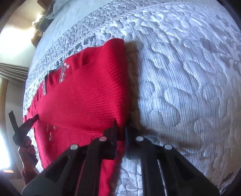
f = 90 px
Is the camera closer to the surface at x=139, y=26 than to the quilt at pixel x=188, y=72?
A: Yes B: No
B
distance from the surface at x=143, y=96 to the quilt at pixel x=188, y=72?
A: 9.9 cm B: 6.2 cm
B
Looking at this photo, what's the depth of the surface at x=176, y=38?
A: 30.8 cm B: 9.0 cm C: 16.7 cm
B
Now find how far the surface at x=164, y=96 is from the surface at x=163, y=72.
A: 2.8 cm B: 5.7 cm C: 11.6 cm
A
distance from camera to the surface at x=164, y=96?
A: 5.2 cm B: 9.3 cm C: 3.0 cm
B
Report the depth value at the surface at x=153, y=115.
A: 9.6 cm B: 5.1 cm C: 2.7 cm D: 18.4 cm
A
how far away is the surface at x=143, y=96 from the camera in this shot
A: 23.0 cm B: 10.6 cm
B
